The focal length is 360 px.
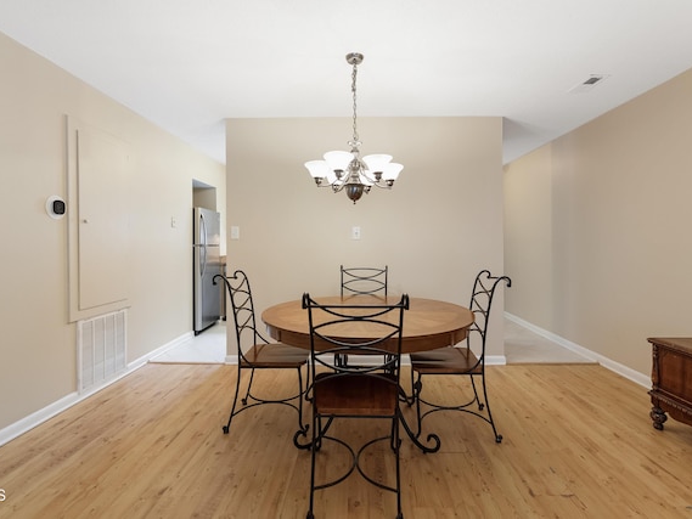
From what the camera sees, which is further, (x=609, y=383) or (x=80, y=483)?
(x=609, y=383)

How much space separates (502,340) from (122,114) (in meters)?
4.00

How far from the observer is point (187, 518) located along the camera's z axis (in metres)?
1.51

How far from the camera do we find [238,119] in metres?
3.40

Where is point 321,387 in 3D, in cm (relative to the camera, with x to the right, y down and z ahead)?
(-12, 63, 175)

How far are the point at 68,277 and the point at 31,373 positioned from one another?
2.12 ft

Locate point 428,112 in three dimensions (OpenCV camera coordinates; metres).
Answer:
(0.76, -1.34, 3.23)

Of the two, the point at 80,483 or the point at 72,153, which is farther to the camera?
the point at 72,153

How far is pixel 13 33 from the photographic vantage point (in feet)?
6.86

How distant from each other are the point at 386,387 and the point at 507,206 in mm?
4298

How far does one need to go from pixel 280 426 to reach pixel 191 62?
8.07 feet

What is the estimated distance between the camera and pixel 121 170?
3.06 metres

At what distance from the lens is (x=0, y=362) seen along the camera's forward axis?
82.3 inches

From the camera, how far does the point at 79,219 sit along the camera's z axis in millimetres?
2604

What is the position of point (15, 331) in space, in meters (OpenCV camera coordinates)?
(-1.97, 0.43, 2.17)

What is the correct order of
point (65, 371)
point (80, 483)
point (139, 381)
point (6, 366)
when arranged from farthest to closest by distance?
point (139, 381) > point (65, 371) > point (6, 366) > point (80, 483)

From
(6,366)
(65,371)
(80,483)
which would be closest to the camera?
(80,483)

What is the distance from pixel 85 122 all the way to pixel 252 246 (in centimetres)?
155

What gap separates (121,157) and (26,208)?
100cm

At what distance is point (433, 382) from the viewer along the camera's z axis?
2.96 meters

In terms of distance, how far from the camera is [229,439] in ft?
6.96

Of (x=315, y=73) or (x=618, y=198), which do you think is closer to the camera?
(x=315, y=73)

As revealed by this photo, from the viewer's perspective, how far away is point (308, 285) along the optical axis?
343 cm
